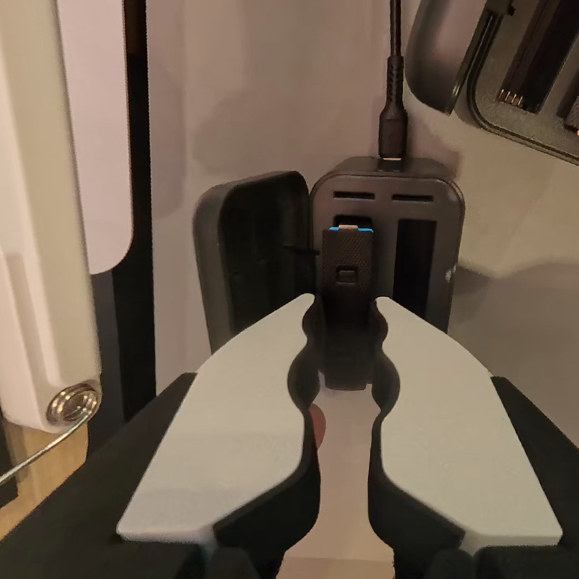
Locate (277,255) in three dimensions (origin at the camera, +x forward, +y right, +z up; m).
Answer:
(0.137, -0.002, 0.010)

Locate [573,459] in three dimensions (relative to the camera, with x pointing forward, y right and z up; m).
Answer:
(0.066, 0.050, -0.030)

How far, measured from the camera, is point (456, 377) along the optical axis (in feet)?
0.29

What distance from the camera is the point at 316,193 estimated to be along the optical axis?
13.5 centimetres

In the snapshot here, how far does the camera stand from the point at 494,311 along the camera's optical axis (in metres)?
0.18

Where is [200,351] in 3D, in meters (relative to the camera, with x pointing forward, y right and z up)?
(0.229, -0.045, -0.034)

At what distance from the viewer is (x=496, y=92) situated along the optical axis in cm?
11.3

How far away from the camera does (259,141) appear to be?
18.3 cm

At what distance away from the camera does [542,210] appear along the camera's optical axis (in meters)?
0.16

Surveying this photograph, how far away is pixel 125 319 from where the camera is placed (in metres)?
0.23

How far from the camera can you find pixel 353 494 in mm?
245

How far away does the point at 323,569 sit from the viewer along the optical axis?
27.7 cm
